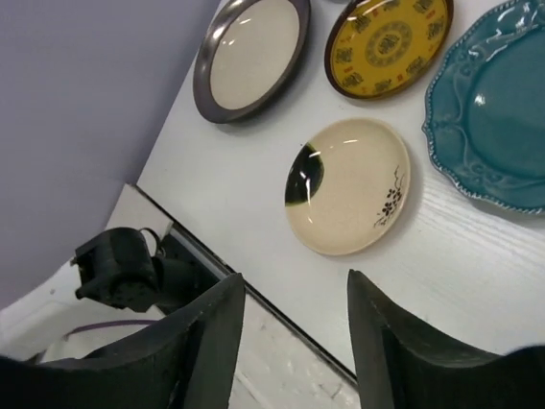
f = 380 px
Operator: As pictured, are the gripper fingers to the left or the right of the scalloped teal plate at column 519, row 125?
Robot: Left.
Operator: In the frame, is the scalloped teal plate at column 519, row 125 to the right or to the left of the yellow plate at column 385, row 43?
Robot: Right.
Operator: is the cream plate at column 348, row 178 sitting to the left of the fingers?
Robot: No.
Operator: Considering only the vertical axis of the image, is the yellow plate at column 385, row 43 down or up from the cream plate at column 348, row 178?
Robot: Up.
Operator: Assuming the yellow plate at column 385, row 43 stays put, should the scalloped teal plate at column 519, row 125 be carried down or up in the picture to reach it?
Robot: Up.
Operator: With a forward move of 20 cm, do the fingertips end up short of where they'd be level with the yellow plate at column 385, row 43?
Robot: Yes.
